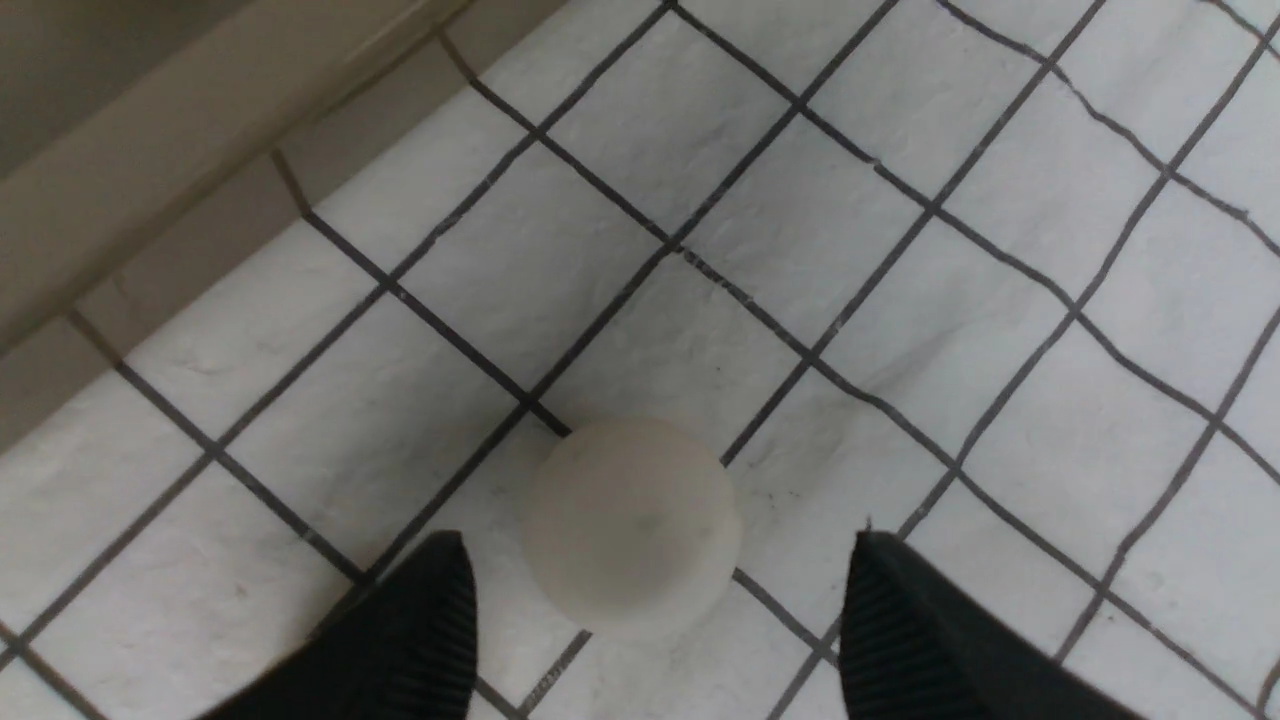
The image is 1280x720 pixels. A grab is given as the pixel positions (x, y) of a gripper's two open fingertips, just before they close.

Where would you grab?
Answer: [[520, 412], [730, 657]]

